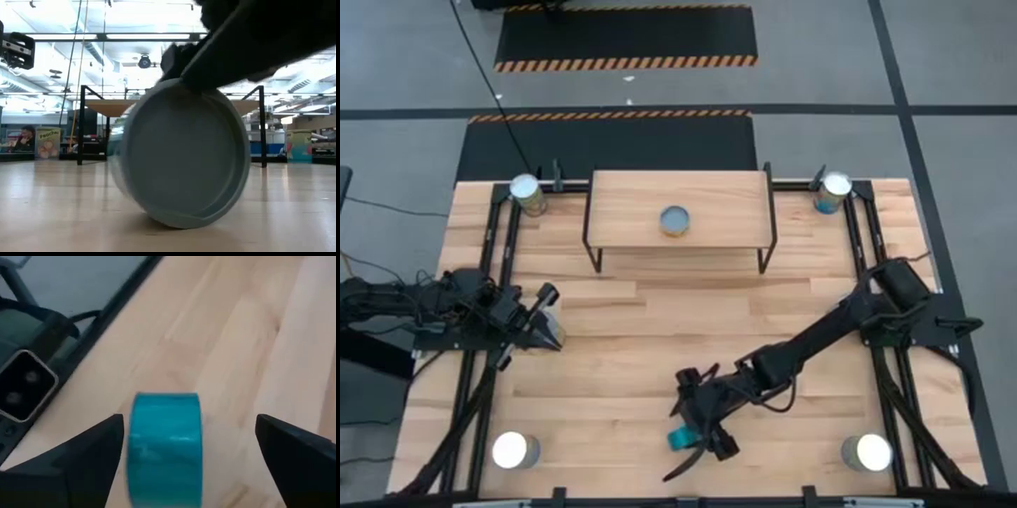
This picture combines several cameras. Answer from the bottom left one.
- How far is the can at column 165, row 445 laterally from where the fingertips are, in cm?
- left by 1.4 cm
